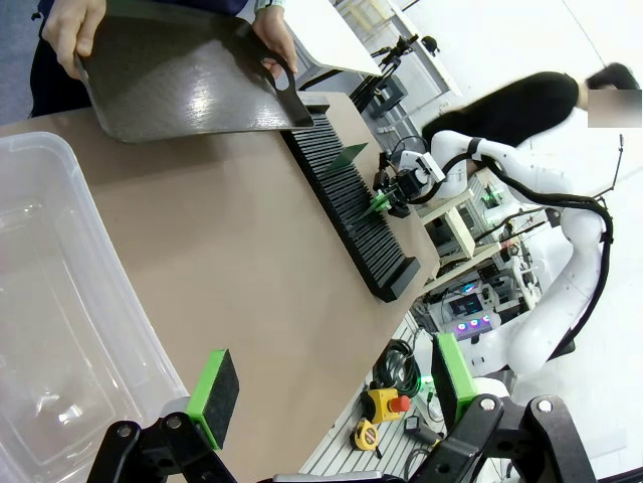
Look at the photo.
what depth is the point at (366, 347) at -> It's about 0.677 m away.
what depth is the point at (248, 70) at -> It's about 0.578 m away.
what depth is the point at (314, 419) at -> It's about 0.517 m away.
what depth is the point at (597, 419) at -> It's about 1.999 m away.
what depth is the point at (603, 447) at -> It's about 1.809 m away.
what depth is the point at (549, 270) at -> It's about 2.814 m away.
